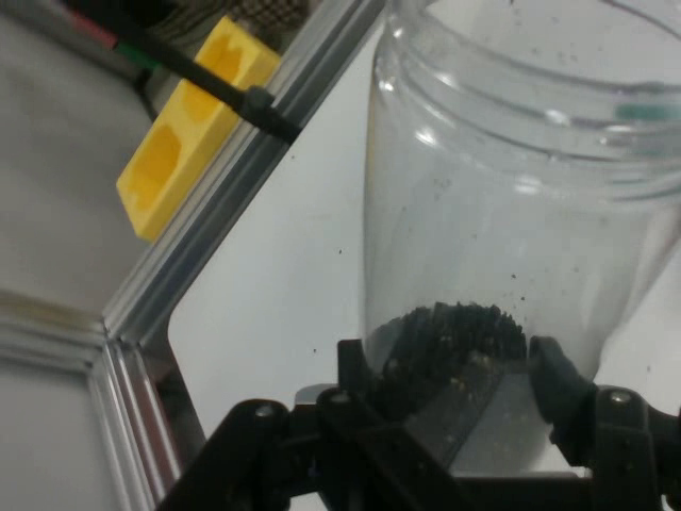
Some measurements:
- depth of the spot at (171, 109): 36.7 in.
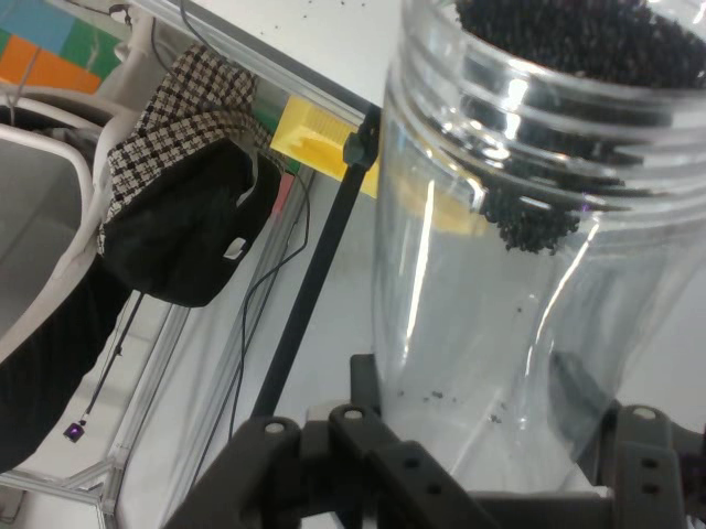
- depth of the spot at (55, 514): 127.9 in.
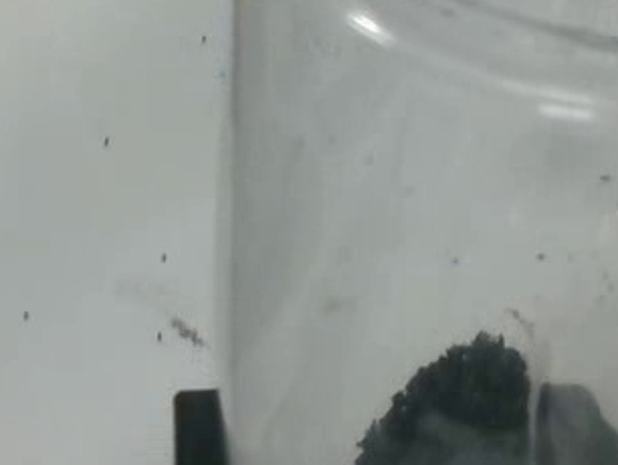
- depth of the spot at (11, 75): 24.3 in.
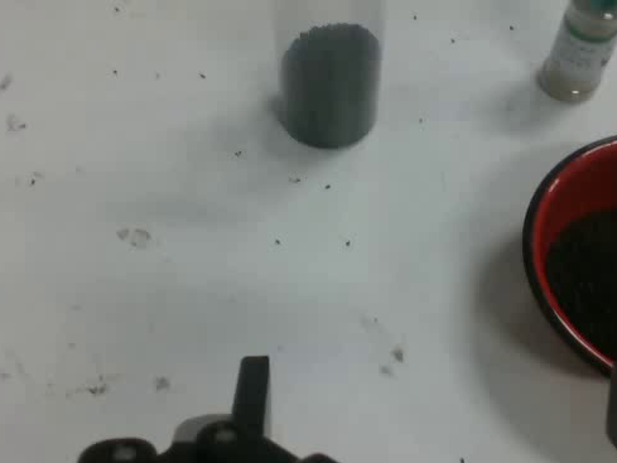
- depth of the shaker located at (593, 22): 17.9 in.
